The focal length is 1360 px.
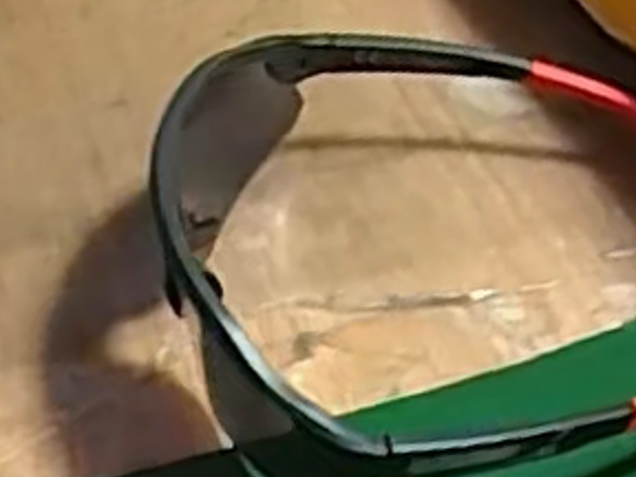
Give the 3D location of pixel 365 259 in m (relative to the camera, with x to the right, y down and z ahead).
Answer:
(0.014, 0.006, 0.392)

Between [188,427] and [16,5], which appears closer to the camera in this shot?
[188,427]

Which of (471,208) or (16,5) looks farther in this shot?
(16,5)

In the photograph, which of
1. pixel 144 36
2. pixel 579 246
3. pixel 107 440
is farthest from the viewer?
pixel 144 36

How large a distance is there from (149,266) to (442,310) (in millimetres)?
84

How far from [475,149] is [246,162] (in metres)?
0.072

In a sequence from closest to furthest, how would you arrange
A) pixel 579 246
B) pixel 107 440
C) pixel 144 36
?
pixel 107 440, pixel 579 246, pixel 144 36

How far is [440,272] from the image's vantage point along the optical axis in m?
0.385

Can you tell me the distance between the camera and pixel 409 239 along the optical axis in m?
0.396

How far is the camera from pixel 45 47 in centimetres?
46.8

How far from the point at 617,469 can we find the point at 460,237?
0.284 ft

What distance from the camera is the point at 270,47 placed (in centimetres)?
39.0

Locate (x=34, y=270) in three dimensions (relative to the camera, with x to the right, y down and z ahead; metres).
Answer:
(-0.083, 0.009, 0.393)

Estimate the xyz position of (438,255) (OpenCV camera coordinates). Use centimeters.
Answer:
(3.4, 0.5, 39.1)

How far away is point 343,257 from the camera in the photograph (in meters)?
0.393

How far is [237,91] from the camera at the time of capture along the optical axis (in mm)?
396

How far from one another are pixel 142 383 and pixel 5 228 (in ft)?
0.250

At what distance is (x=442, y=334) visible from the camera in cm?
37.1

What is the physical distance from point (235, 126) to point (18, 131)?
8.0cm

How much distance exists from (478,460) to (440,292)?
84 millimetres

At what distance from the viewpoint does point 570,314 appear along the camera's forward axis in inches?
14.72

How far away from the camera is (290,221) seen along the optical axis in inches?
15.86

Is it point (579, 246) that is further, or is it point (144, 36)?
point (144, 36)
